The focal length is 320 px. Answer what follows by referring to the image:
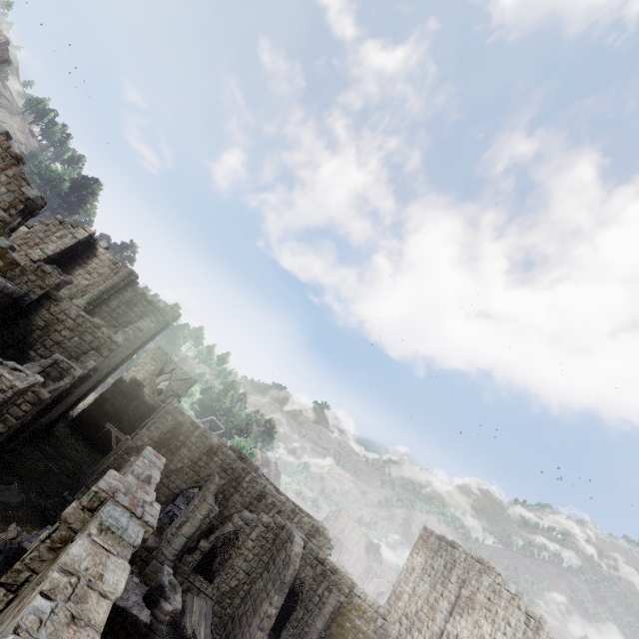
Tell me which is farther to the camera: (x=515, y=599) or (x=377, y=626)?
(x=377, y=626)

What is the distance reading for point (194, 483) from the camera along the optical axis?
71.4 ft

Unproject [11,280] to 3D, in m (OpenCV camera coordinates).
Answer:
(-16.55, -2.12, 17.17)

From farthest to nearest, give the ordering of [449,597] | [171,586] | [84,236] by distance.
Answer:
1. [84,236]
2. [449,597]
3. [171,586]

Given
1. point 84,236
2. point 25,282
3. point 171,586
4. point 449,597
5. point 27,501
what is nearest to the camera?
point 171,586

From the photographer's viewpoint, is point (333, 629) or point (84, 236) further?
point (84, 236)

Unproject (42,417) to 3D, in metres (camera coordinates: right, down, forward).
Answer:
(-14.61, 5.18, 16.84)

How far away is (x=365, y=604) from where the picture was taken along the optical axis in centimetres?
2084

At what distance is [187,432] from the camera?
874 inches

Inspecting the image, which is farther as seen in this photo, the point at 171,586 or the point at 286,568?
the point at 286,568

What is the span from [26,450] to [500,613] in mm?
28646

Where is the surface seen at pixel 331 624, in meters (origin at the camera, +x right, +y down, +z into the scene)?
(0.77, 18.93, 19.83)

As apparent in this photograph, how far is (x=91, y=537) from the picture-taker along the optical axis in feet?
13.7

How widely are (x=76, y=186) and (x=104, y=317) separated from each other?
4041cm

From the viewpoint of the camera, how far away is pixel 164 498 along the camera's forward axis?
2094 centimetres

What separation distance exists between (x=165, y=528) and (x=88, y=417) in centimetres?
1684

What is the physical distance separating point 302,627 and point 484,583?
1113cm

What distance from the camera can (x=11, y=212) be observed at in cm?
1769

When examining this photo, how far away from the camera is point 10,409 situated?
40.7 ft

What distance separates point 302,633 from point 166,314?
976 inches

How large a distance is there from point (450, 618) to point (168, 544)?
16674 mm

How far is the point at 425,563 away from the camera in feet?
74.2

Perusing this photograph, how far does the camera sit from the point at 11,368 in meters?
9.73
